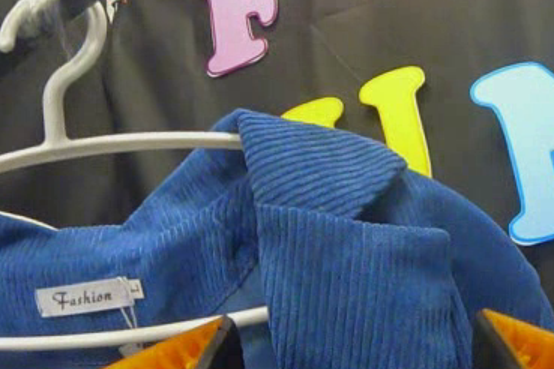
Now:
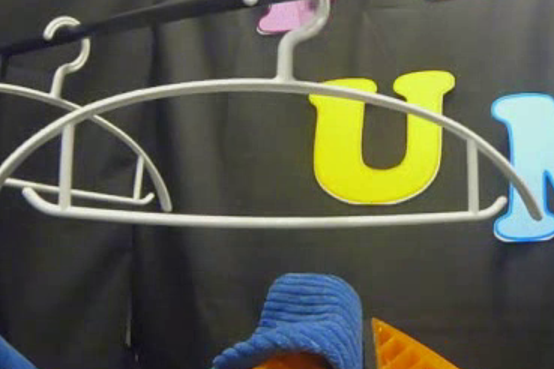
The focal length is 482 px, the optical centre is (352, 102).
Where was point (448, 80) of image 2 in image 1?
[416, 75]
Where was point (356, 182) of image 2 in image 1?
hidden
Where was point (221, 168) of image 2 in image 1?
hidden
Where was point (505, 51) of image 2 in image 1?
[472, 26]
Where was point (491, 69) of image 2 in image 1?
[462, 50]
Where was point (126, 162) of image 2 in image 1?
hidden
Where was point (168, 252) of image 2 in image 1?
hidden
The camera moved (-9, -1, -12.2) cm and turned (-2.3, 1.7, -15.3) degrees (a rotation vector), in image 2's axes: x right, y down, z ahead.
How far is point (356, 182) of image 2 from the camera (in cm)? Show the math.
In image 1: hidden, so can't triangulate
Depth by eye ≈ 93.6 cm
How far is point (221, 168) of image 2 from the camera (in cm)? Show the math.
In image 1: hidden, so can't triangulate
Depth by eye ≈ 104.6 cm
